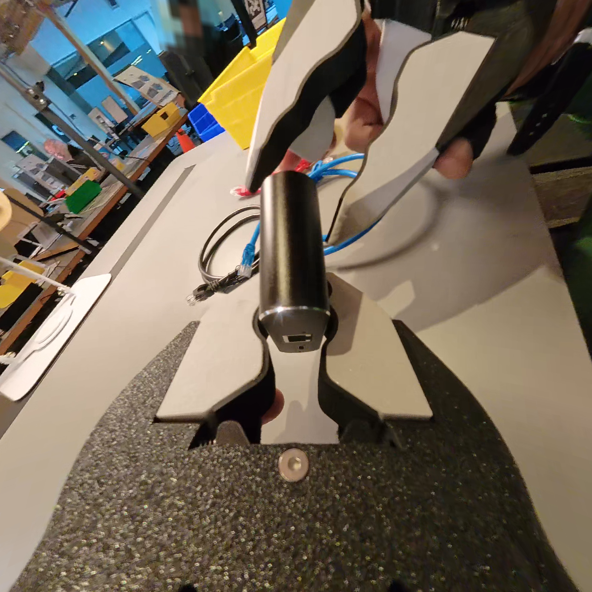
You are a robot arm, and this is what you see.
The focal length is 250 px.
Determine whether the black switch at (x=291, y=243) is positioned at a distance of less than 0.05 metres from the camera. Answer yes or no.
no

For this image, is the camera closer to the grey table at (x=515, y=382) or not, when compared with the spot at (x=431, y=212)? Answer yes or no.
yes

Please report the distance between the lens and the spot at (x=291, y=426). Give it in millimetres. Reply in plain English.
Relative to the camera, the spot at (x=291, y=426) sits at a depth of 160 millimetres.

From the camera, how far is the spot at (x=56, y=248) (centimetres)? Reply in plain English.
The spot at (x=56, y=248) sits 154.2 centimetres from the camera.

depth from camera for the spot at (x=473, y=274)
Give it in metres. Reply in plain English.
The depth of the spot at (x=473, y=274) is 0.158 metres.

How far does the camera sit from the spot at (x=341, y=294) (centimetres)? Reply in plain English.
From where the picture was taken, the spot at (x=341, y=294) is about 10.8 centimetres away.

